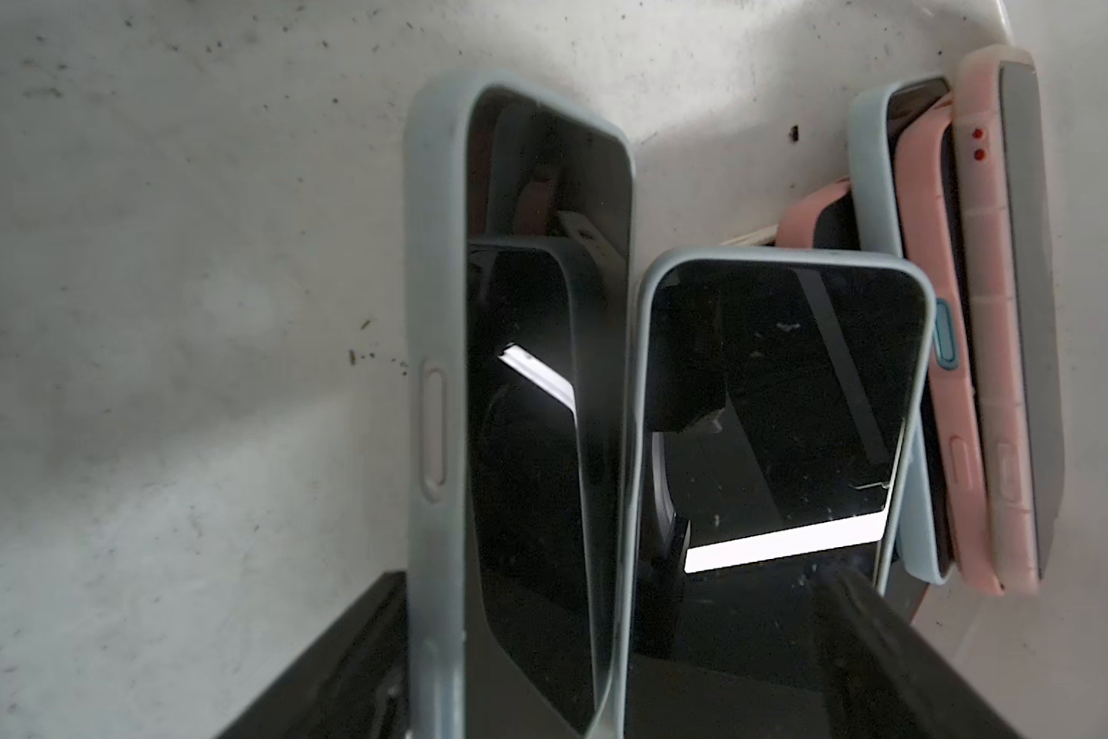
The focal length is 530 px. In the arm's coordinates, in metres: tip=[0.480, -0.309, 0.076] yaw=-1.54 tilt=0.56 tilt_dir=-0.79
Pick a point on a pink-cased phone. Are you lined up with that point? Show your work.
Pink-cased phone: at (922, 141)
Going straight down, the gripper lands at: (563, 518)
Offset right in the picture ≈ 0.095 m
Offset up in the picture ≈ 0.084 m
Picture right, in the arm's axes = (cos(yaw), sin(yaw)) = (cos(-1.54), sin(-1.54)) = (0.031, -1.000)
Picture up, in the arm's axes = (-sin(yaw), cos(yaw)) = (1.000, 0.031)
Move = offset right × picture right + offset up × picture up = 0.095 × (0.031, -1.000) + 0.084 × (1.000, 0.031) = (0.087, -0.092) m
New position = tip + move = (0.480, -0.309) + (0.087, -0.092) = (0.567, -0.401) m
Length of the move = √(0.087² + (-0.092)²) = 0.127 m
Lined up (within 0.02 m)? 0.127 ≥ 0.02, so no
